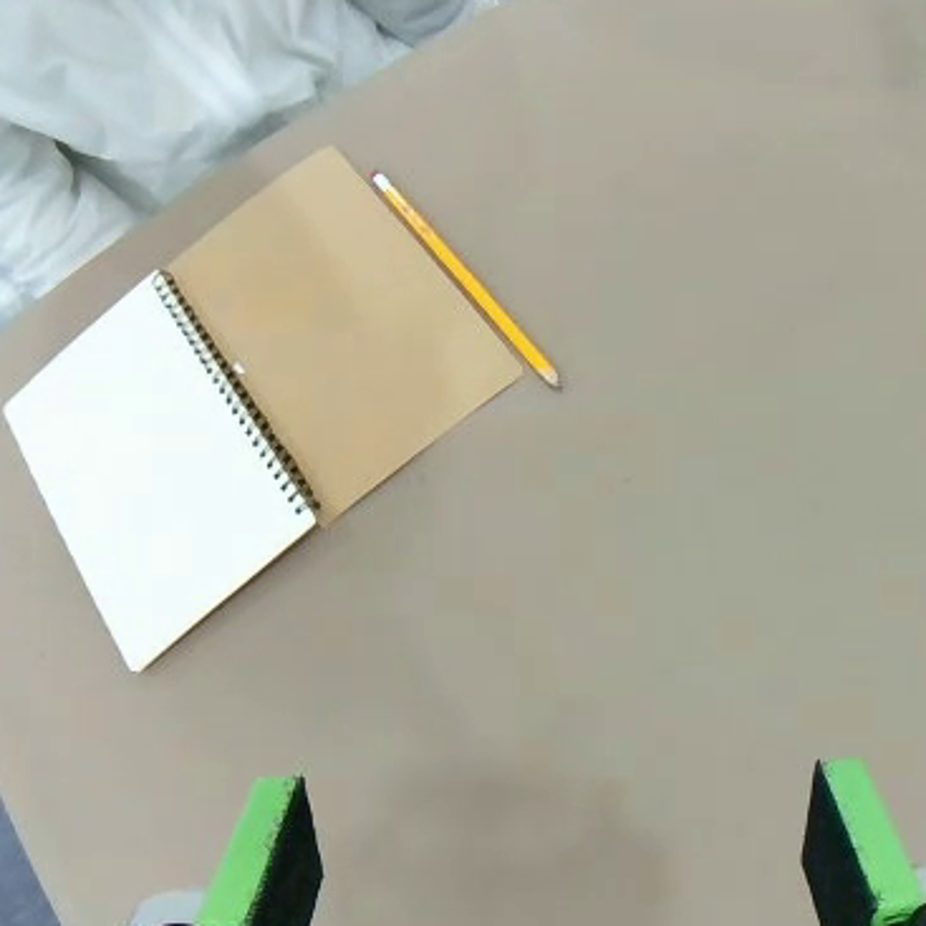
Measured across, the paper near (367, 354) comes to 13.0 centimeters.
